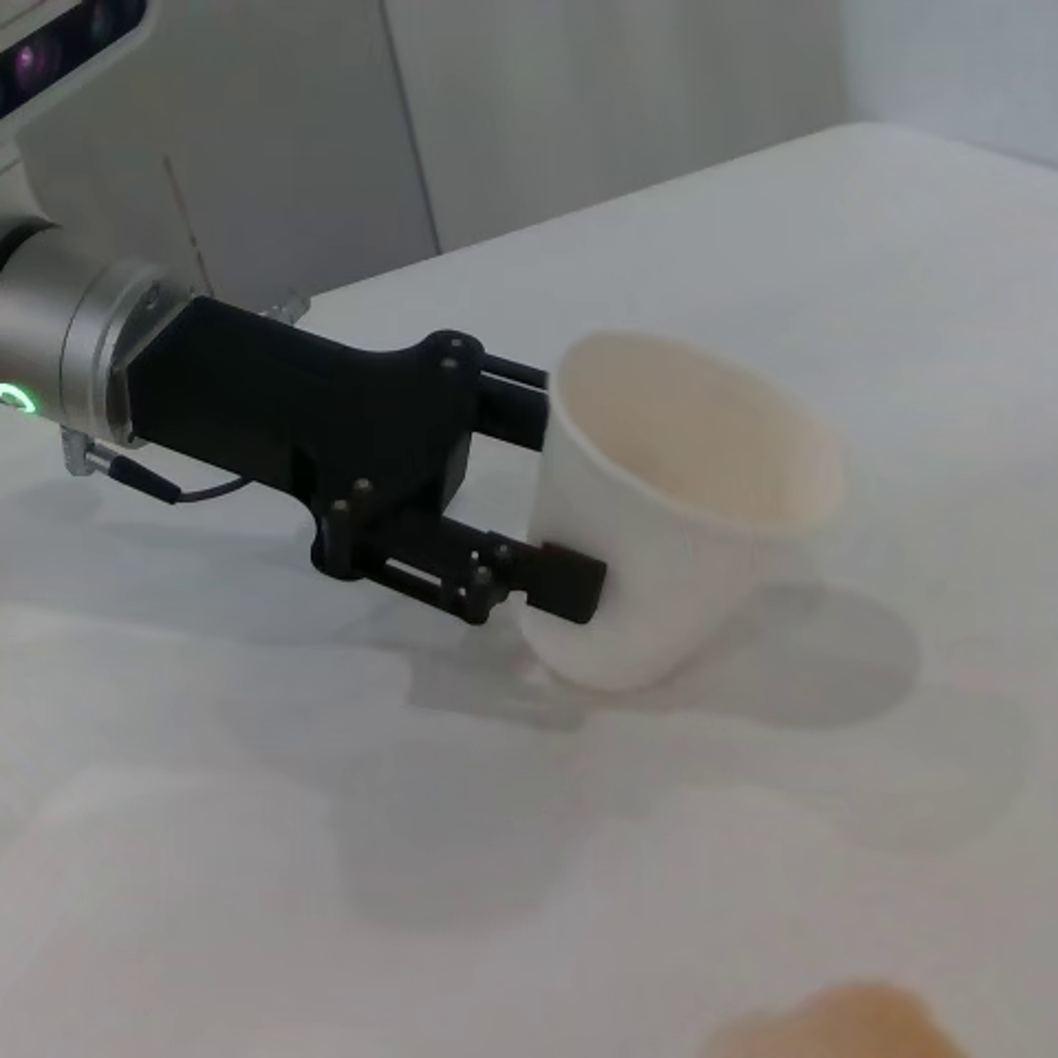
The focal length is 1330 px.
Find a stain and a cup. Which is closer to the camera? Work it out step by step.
Stain: pixel (851, 1019), depth: about 28.6 cm
Cup: pixel (691, 474), depth: about 37.7 cm
Comparison: 28.6 < 37.7
Closer to the camera: stain
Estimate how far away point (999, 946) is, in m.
0.294
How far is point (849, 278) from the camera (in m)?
0.598
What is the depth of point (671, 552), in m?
0.335
